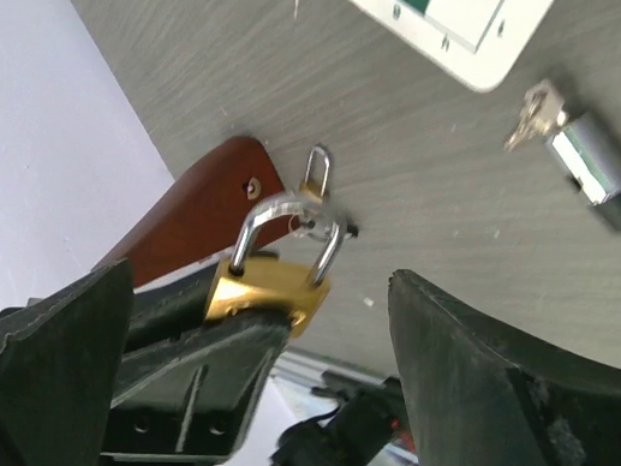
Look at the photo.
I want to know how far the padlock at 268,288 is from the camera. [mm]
166 millimeters
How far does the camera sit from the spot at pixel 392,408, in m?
0.597 meters
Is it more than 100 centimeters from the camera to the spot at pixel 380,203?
no
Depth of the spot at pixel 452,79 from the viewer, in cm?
31.4 centimeters
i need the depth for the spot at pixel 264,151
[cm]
51.7 centimeters
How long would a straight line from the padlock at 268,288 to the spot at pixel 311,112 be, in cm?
29.0 centimeters
